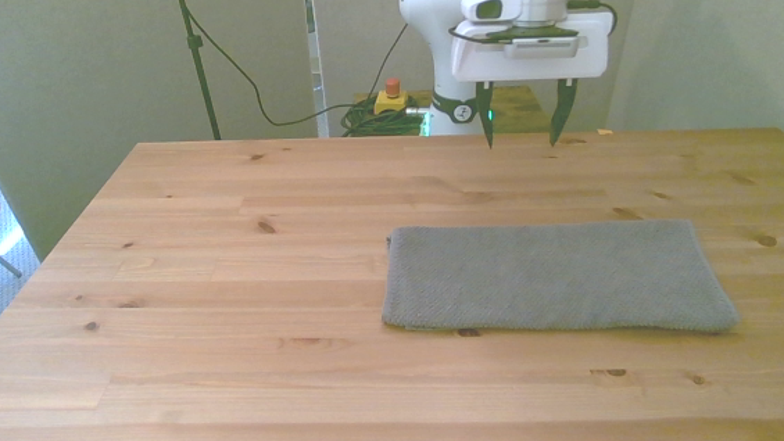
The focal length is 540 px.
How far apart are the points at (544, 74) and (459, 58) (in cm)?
11.1
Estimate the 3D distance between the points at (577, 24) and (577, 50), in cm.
3.3
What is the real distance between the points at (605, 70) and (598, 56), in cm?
2.1
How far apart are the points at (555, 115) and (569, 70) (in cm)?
6.6
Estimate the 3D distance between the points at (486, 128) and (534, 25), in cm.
14.8
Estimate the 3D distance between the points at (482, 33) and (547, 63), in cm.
9.2
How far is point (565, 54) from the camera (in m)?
0.672
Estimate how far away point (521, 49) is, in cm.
67.0
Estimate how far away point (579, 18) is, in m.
0.654
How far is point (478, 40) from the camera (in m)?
0.667
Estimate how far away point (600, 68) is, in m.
0.678
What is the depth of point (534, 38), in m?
0.666
